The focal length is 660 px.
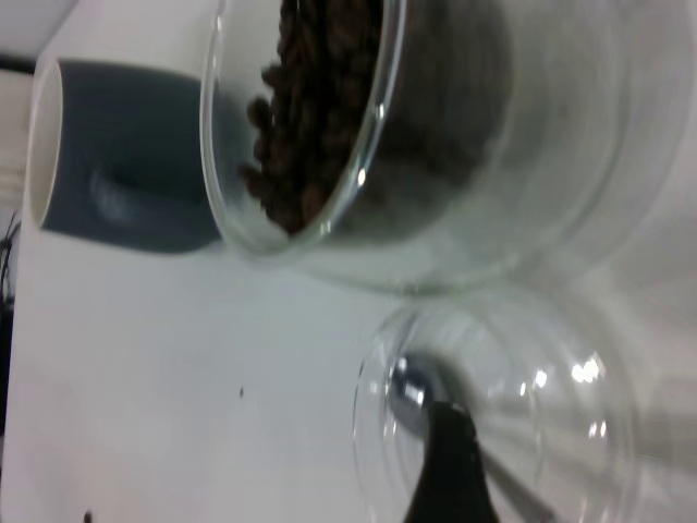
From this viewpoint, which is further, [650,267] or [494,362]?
[494,362]

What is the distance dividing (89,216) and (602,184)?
222 mm

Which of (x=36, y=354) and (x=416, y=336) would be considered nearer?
(x=416, y=336)

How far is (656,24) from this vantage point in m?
0.16

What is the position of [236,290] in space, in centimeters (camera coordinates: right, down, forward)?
(-5.5, 1.2, 34.4)

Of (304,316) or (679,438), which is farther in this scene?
(304,316)

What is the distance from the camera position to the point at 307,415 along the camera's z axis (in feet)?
0.92

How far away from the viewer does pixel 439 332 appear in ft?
0.71

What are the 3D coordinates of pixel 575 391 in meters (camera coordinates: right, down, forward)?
(0.061, 0.033, 0.175)

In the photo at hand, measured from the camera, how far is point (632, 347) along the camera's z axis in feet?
0.54

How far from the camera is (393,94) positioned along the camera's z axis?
0.410ft

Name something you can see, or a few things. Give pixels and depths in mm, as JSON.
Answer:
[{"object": "lid", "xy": [546, 414], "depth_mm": 182}]

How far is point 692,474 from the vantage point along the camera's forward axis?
15.0 centimetres

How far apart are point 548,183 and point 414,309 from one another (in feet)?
0.23

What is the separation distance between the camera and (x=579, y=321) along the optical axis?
0.17m

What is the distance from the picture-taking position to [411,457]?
0.736ft

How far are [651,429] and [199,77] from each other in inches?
13.13

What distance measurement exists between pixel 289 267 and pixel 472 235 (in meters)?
0.12
